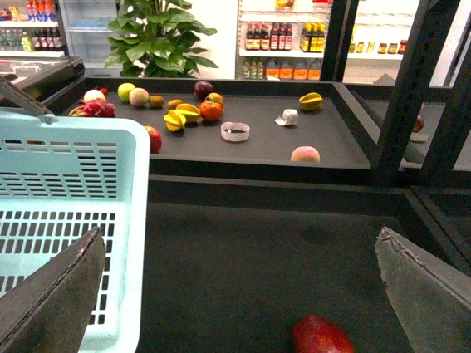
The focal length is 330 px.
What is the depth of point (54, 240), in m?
0.504
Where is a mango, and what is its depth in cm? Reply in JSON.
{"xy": [189, 110], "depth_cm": 122.7}
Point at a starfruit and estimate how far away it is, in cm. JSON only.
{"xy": [175, 121], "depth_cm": 115.8}
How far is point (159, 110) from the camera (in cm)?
133.5
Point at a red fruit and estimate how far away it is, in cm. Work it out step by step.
Pixel: (321, 336)
Opposite edges: (293, 335), (346, 335)
Span in pixels = 346 - 293 = 53 px
Physical span: about 7.6 cm
Distance = focal length * physical span / span in pixels = 330 * 7.6 / 53 = 47.3 cm
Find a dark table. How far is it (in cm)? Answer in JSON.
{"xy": [271, 290], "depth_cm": 60.3}
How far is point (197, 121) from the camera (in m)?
1.241
